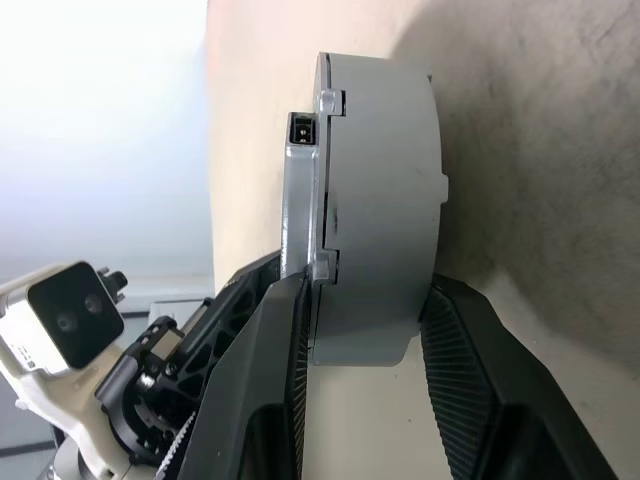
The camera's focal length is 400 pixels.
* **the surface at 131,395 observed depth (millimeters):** 155
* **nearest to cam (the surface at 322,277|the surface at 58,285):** surface at 322,277
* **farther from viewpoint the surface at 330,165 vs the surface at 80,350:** surface at 80,350
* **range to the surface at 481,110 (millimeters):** 99
